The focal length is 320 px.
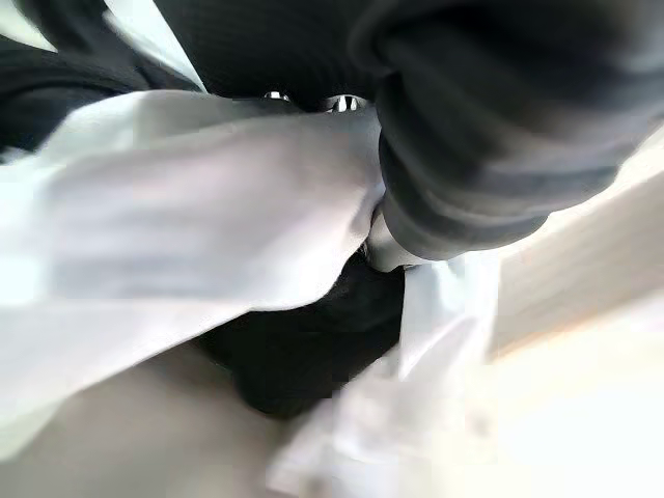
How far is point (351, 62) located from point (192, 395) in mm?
143

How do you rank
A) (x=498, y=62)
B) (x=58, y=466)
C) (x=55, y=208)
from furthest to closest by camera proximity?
(x=58, y=466), (x=55, y=208), (x=498, y=62)

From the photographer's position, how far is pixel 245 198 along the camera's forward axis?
78 millimetres

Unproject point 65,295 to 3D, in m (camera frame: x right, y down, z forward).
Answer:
(-0.072, 0.007, 0.084)

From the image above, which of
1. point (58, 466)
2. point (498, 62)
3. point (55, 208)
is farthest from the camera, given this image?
point (58, 466)

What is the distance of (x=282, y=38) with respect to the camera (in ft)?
0.217

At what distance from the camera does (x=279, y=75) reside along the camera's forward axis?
7.4 centimetres

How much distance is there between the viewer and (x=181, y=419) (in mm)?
136

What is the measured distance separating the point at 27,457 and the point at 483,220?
0.500 feet

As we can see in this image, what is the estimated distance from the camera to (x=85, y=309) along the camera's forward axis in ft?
0.279

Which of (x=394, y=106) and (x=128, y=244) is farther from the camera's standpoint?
(x=128, y=244)

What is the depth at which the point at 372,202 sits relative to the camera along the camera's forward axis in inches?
3.00

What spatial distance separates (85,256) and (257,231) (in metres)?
0.044

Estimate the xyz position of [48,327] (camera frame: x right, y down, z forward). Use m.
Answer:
(-0.077, 0.015, 0.084)

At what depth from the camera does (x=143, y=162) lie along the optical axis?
76mm

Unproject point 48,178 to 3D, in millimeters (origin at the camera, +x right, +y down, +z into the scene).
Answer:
(-69, -21, 75)

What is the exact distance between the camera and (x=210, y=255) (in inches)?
3.22

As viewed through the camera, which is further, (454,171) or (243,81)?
(243,81)

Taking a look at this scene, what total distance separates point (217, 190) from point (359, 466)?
13.4 centimetres

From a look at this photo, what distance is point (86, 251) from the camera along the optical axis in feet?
0.266

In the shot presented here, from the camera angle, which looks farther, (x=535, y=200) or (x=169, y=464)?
(x=169, y=464)

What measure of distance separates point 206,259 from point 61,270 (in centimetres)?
3.7

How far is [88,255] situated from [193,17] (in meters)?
0.061
